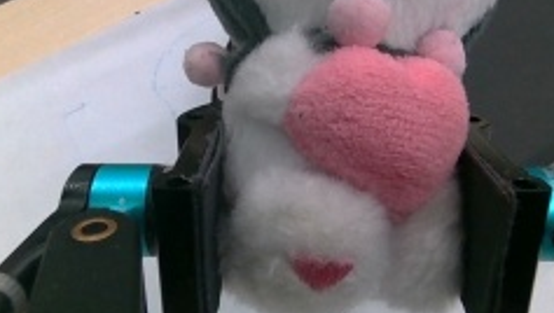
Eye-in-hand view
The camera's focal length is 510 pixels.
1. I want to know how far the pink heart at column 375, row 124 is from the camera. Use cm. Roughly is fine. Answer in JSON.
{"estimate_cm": 6}
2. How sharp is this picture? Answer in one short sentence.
The picture is somewhat soft and grainy, without much fine detail.
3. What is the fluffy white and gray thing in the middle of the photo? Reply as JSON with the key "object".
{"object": "plush toy"}
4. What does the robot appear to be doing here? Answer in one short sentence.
The gripper seems to be grasping or holding a stuffed toy between its jaws.
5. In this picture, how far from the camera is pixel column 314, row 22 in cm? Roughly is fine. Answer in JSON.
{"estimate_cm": 7}
